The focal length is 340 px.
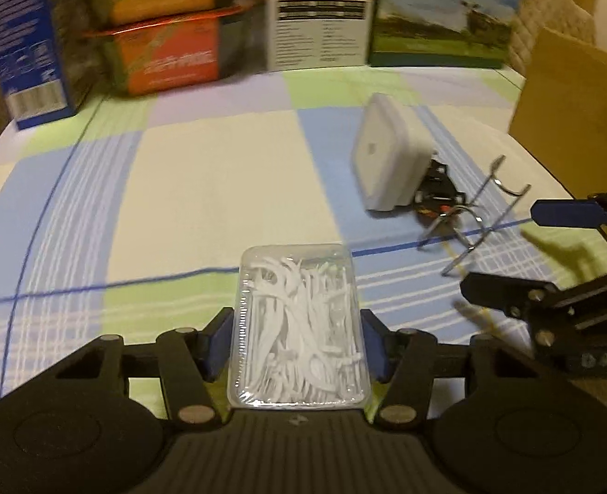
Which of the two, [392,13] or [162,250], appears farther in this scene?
[392,13]

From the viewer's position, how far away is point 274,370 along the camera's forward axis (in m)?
0.123

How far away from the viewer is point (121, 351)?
8.2 cm

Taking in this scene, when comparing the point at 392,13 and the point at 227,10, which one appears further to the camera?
the point at 392,13

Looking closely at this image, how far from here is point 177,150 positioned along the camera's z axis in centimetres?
26.4

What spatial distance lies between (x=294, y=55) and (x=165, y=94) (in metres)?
0.155

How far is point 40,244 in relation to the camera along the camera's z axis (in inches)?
7.67

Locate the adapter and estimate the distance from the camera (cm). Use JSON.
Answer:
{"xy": [385, 154], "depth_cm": 19.6}

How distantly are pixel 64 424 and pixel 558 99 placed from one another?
0.381m

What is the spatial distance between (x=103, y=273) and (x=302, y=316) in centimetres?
13.0

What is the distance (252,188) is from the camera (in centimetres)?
23.9

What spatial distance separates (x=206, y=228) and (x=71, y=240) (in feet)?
0.324

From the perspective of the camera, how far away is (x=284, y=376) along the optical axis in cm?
12.2

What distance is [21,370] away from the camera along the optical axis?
0.452 feet

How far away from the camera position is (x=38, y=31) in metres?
0.218

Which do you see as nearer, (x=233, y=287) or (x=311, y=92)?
(x=233, y=287)

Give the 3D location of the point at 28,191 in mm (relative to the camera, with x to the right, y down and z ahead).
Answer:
(-239, -46, 228)

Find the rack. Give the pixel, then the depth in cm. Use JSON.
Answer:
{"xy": [472, 225], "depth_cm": 22.6}

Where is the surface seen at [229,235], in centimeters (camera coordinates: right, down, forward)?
(-4.5, -0.7, 21.0)
